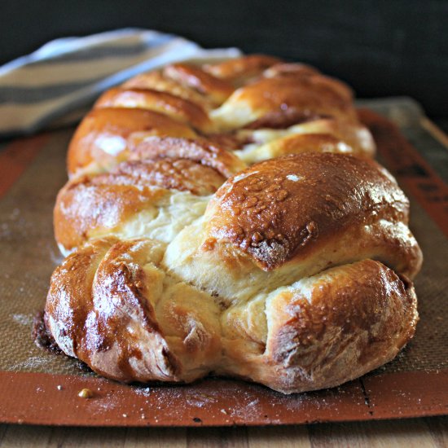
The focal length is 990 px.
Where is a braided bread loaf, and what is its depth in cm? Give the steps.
Pixel: (230, 231)
Edges: (58, 202), (419, 264)
Span in pixels = √((419 − 58)² + (264 − 202)²) = 366 px
Physical span ≈ 15.0 cm
Distance = focal length × physical span ÷ span in pixels = 990 × 15.0 ÷ 366 = 40.6 cm
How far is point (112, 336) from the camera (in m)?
0.386
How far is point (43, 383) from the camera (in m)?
0.395
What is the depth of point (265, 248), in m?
0.387
